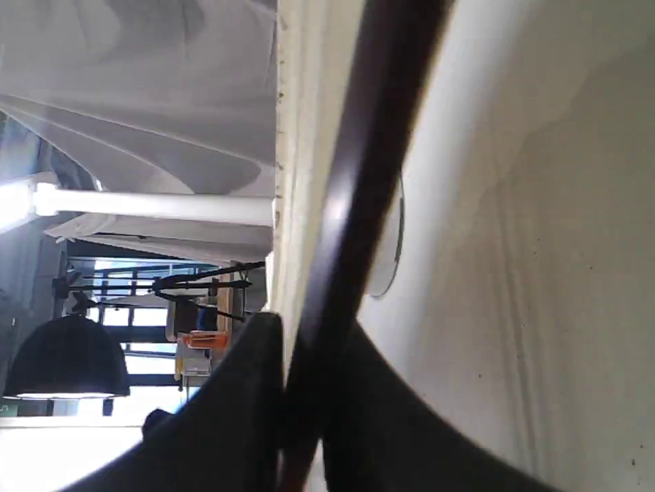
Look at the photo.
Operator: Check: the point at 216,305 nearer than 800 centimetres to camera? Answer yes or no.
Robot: yes
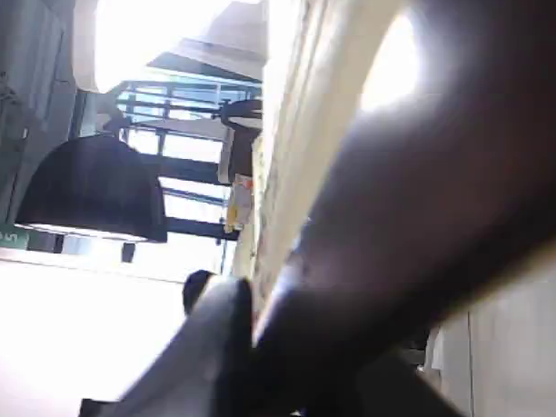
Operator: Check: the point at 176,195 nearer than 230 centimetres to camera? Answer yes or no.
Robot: no
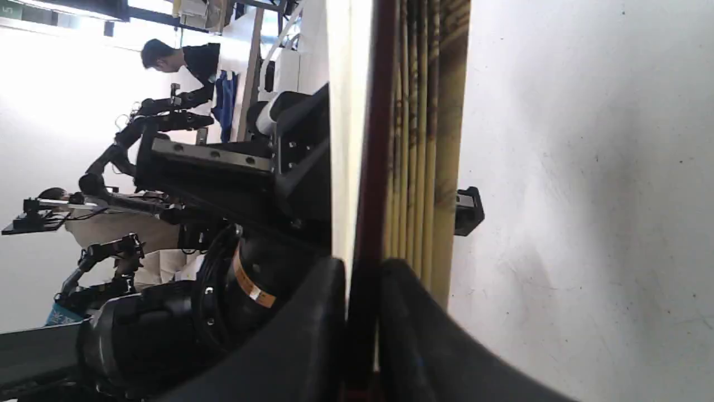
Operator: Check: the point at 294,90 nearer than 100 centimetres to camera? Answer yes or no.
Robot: yes
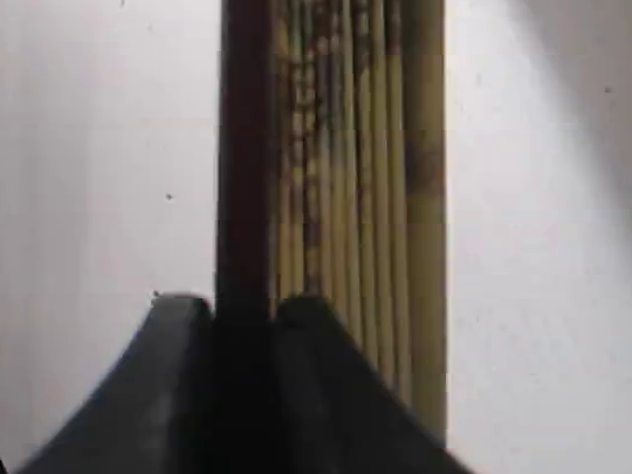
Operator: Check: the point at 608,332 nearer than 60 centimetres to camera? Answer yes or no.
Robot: yes
